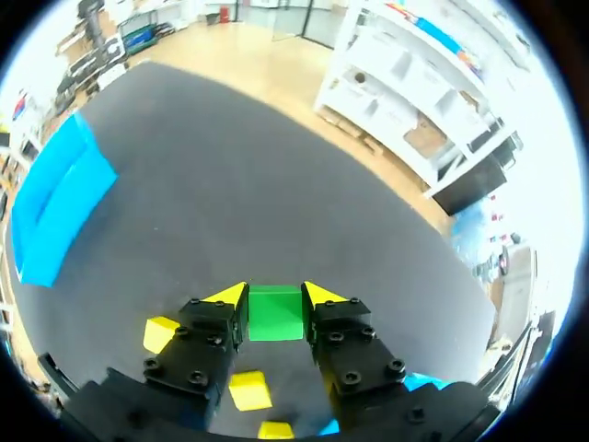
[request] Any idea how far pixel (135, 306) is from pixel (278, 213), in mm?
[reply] It comes to 188 mm.
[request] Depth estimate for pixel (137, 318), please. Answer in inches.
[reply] Maybe 5.5 in.
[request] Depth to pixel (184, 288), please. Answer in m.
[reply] It's 0.162 m away.
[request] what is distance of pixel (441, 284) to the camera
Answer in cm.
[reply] 19.8 cm from the camera.
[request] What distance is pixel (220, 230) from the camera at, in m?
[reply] That's 0.187 m.
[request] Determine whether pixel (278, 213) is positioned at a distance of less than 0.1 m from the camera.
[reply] no
